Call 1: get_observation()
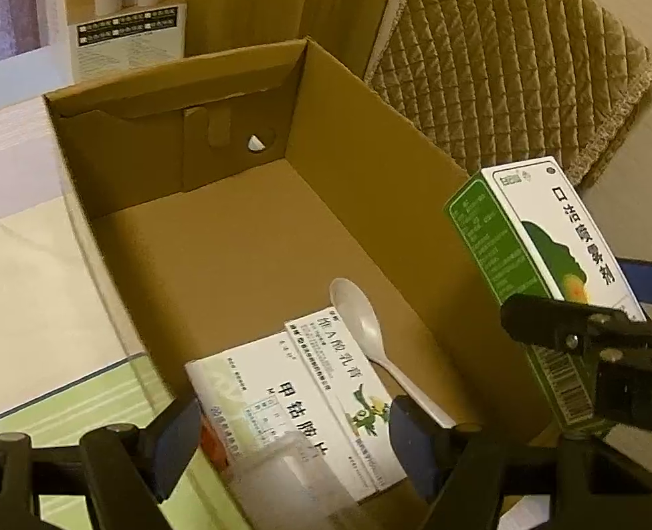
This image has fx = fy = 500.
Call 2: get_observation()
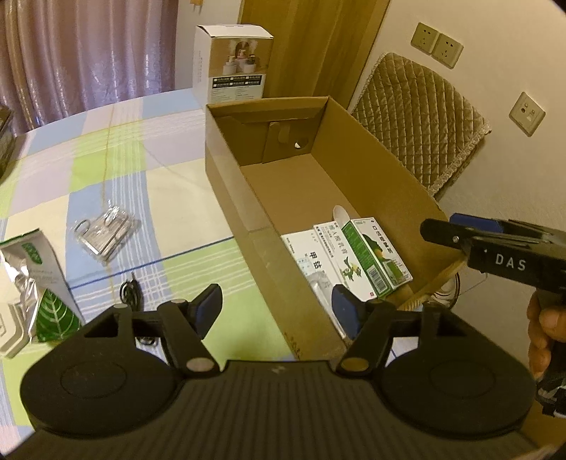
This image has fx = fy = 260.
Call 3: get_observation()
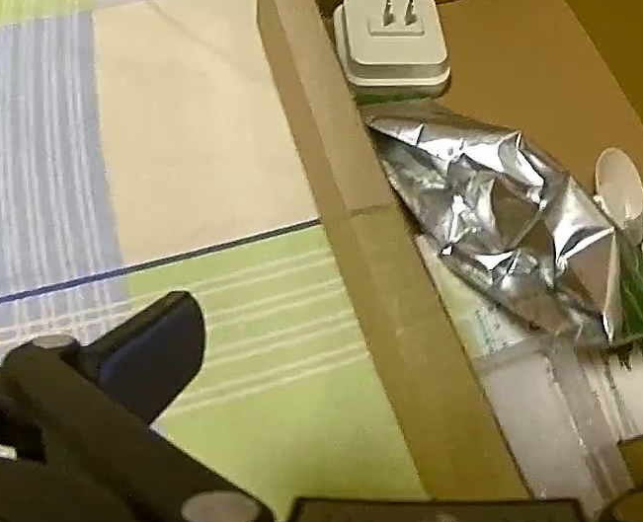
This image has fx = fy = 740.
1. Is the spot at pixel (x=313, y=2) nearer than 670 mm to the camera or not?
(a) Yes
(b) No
a
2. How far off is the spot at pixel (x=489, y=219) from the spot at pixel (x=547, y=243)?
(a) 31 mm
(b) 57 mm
a
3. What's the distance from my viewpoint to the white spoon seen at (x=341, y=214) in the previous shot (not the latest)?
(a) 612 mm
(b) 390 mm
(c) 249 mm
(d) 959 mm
b
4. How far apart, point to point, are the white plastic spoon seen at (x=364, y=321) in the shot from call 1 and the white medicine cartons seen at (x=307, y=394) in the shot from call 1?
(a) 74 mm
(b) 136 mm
a
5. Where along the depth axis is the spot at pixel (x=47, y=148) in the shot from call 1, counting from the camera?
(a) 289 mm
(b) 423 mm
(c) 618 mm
b
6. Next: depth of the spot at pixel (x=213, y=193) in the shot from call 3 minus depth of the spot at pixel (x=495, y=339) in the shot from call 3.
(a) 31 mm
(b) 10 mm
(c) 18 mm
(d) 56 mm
d
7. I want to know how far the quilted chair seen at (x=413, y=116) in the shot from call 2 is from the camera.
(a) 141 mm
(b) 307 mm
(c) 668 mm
c
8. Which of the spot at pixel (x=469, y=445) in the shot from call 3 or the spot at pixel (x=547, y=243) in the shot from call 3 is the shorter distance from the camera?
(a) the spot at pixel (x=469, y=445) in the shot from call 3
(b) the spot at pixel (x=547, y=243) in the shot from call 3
a
